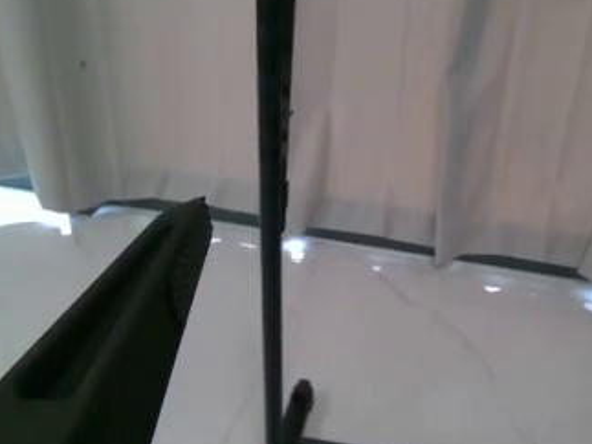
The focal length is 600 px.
I want to know how far the surface at <59, 52> is from the camera.

Around 1.46m

Depth to the surface at <466, 44>, please.

Around 1.25m

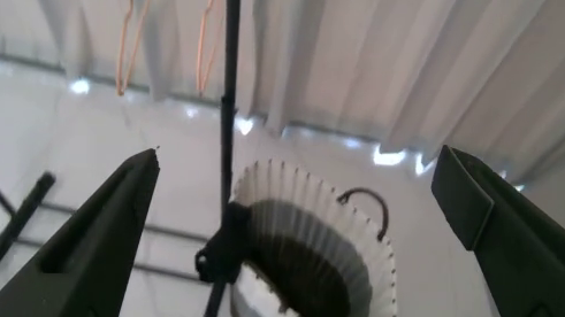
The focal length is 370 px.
I want to know how far the surface at <180, 217> is from the camera.

Around 1.32m

Depth to the surface at <195, 55>, please.

Around 1.55m

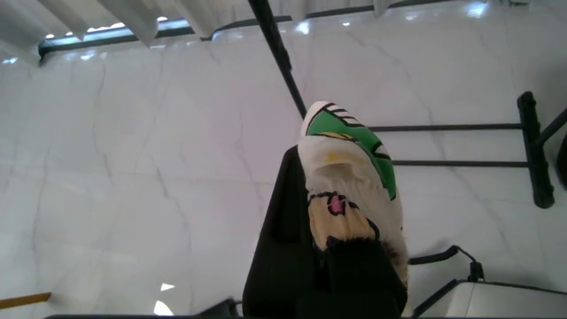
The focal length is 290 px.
I want to know how far the surface at <66, 206> is from the camera.

Around 1.41m

Depth to the surface at <26, 113>, please.

Around 1.83m

